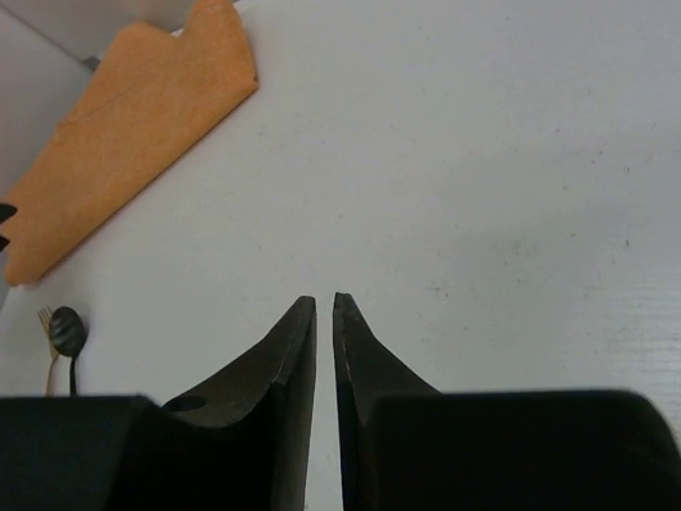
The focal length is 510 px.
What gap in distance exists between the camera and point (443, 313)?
31.1 cm

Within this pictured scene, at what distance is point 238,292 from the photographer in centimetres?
41.9

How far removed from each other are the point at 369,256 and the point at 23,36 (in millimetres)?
738

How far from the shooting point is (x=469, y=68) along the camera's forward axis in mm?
358

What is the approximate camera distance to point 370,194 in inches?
14.81

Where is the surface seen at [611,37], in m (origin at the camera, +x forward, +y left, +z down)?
(0.305, -0.168, -0.135)

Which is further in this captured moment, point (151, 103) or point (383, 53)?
point (151, 103)

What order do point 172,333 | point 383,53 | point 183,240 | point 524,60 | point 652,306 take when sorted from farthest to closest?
point 183,240 → point 172,333 → point 383,53 → point 524,60 → point 652,306

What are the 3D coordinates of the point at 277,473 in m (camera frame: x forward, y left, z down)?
(0.052, 0.007, 0.022)

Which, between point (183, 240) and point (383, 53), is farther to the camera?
point (183, 240)

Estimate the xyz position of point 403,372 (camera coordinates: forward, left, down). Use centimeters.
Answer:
(9.2, -1.1, 2.1)

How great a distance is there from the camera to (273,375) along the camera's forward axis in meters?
0.088

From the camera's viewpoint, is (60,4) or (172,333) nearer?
(172,333)

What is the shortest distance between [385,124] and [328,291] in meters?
0.135

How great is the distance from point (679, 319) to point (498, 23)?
0.234 meters

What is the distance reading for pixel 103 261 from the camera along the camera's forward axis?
56.2cm

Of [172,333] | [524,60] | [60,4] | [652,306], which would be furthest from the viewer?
[60,4]

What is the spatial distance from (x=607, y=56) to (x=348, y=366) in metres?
0.301

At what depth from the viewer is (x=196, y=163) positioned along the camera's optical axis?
524 millimetres

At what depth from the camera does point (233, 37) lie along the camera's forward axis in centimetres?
52.4

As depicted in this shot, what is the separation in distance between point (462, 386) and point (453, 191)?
126 millimetres

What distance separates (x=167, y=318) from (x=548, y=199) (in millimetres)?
337

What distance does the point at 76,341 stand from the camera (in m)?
0.517
